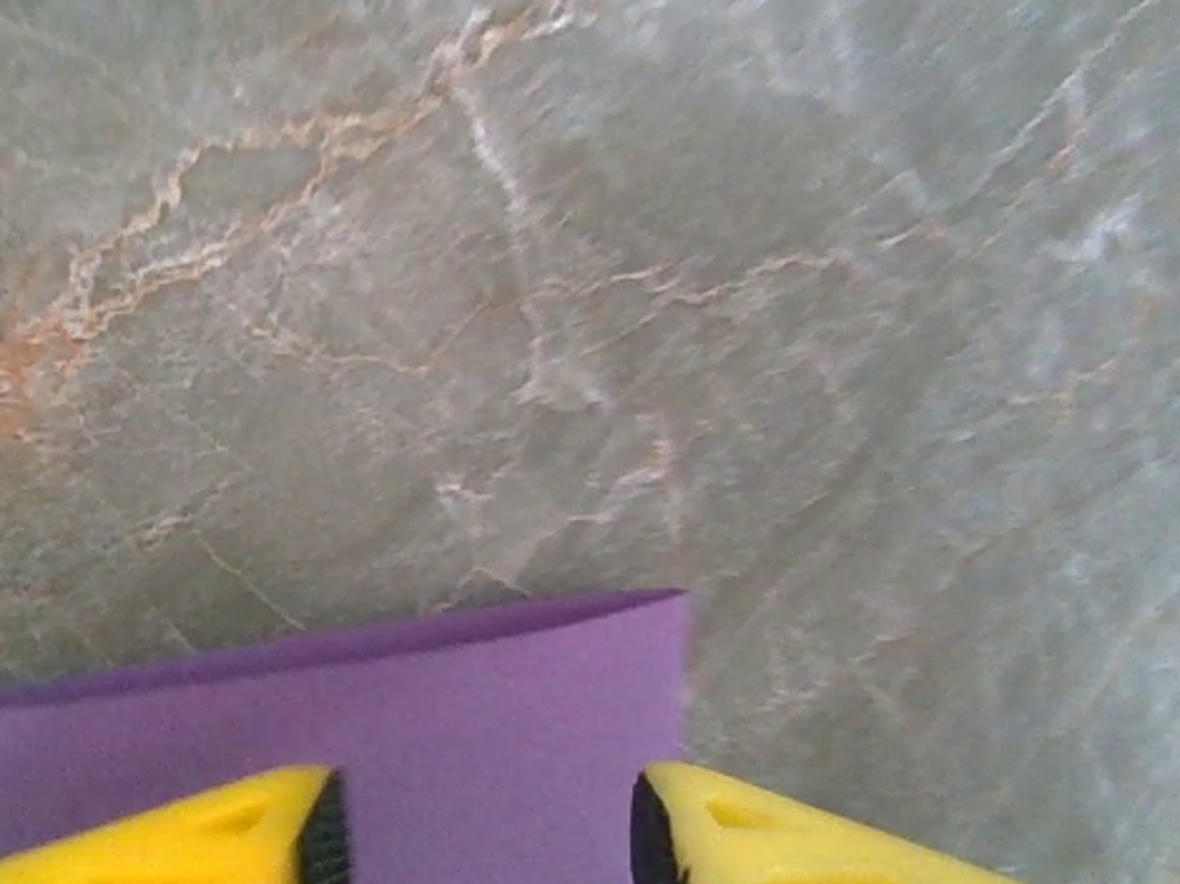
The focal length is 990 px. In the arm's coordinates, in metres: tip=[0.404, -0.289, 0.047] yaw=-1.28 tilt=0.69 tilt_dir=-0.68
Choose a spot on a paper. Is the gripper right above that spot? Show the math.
Paper: pixel (433, 704)
Going straight down, the gripper lands at: (346, 727)
Error right in the picture ≈ 0.013 m
Error up in the picture ≈ 0.000 m
Picture right, in the arm's axes = (cos(yaw), sin(yaw)) = (cos(-1.28), sin(-1.28)) = (0.287, -0.958)
Picture up, in the arm's axes = (-sin(yaw), cos(yaw)) = (0.958, 0.287)
Move = error right × picture right + error up × picture up = 0.013 × (0.287, -0.958) + 0.000 × (0.958, 0.287) = (0.004, -0.012) m
Target = tip + move = (0.404, -0.289) + (0.004, -0.012) = (0.408, -0.301) m
Distance to move = √(0.004² + (-0.012)²) = 0.013 m
Lined up (within 0.02 m)? 0.013 < 0.02, so yes
